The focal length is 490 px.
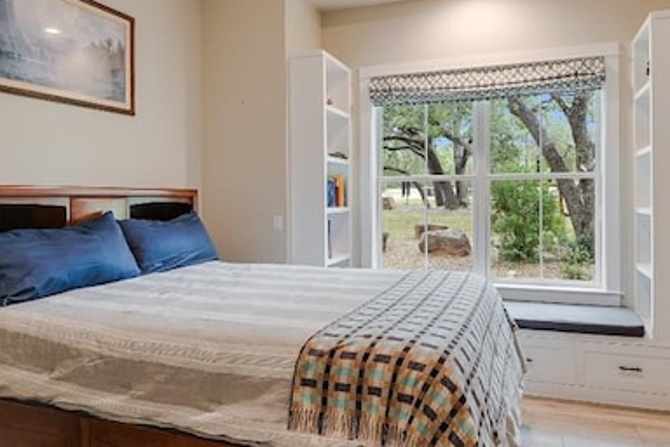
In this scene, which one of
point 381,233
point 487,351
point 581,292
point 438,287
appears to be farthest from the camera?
point 381,233

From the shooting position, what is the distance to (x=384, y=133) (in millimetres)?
4019

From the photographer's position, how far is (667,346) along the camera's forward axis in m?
2.71

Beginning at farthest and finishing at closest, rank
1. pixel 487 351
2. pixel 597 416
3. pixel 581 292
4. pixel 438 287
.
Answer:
pixel 581 292 → pixel 597 416 → pixel 438 287 → pixel 487 351

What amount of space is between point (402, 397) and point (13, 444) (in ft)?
4.66

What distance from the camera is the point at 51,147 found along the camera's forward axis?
269cm

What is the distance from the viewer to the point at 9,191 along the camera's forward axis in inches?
90.8

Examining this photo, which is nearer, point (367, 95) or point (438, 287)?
point (438, 287)

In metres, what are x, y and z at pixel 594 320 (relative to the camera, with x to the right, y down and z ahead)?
(1.58, 0.59, 2.91)

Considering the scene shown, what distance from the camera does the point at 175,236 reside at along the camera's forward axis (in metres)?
3.00

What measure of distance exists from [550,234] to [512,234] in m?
0.28

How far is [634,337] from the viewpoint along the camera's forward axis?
2768 millimetres

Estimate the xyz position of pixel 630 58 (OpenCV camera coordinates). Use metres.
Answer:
(2.02, -1.12, 3.14)

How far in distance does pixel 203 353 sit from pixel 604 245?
116 inches

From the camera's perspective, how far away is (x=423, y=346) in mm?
1337

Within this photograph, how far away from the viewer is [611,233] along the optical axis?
10.8 feet

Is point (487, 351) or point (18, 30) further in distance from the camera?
point (18, 30)

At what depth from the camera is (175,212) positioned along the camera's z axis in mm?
3453

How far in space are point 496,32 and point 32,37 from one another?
115 inches

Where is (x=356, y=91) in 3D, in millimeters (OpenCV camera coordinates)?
(190, -1081, 3941)

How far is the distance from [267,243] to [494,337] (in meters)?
2.09

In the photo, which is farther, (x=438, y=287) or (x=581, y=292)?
(x=581, y=292)

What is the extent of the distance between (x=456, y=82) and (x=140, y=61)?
2197mm
